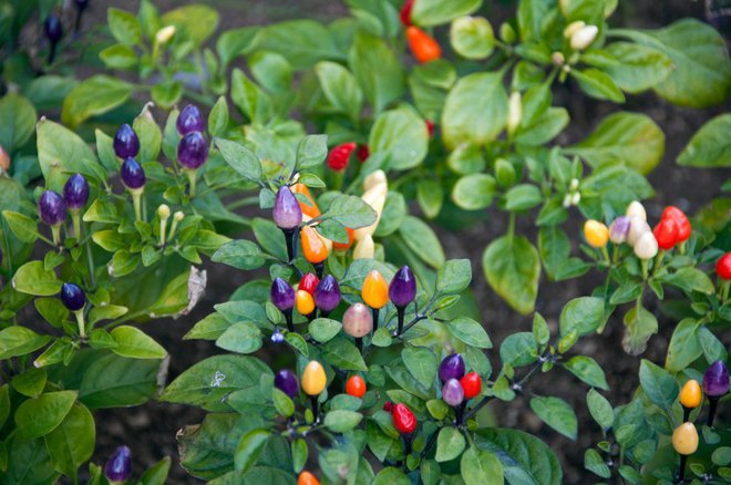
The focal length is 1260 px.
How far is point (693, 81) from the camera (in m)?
0.773
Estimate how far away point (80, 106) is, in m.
0.746
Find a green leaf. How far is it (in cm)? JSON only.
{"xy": [513, 271], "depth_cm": 74.8}
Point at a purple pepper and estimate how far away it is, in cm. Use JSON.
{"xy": [286, 209], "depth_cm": 57.1}
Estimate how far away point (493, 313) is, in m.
0.935
